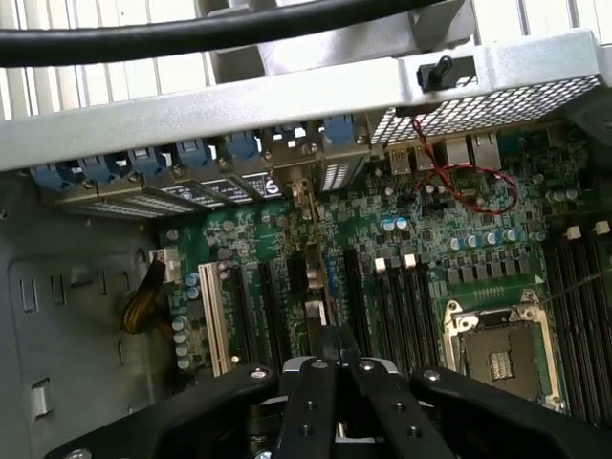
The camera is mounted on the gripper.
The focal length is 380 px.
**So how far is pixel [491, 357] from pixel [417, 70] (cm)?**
roughly 22.3cm

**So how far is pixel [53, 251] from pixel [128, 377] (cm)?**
roughly 9.2cm

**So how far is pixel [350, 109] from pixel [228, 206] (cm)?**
roughly 16.7cm

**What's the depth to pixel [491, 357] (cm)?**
roughly 26.7cm

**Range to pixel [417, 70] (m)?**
roughly 0.124m

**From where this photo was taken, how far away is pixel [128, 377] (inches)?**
roughly 8.7in

